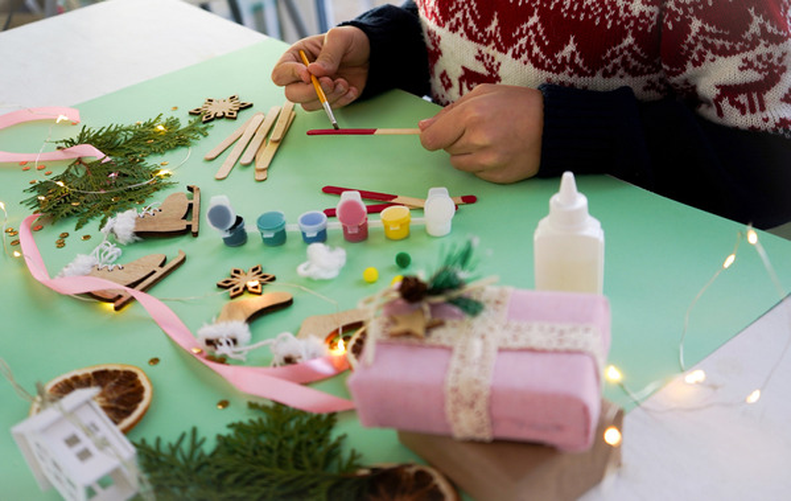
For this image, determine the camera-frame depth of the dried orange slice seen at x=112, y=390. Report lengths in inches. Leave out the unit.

27.8

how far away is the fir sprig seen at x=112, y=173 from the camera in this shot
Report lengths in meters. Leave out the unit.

0.973

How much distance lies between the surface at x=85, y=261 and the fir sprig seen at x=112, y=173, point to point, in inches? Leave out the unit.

5.9

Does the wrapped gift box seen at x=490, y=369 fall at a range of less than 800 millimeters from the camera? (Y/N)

Y

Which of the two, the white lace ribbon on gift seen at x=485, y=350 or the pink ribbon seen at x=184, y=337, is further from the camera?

pink ribbon

